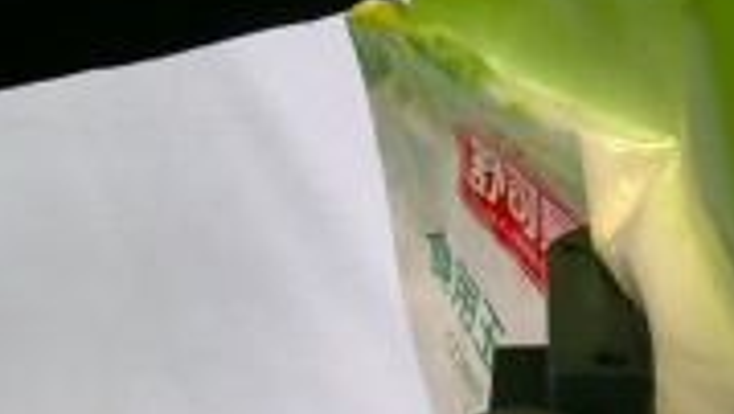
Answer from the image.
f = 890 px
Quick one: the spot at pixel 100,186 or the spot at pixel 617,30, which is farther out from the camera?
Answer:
Probably the spot at pixel 100,186.
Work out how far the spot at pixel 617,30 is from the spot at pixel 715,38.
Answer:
~19 mm
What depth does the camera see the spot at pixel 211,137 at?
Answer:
547 mm.
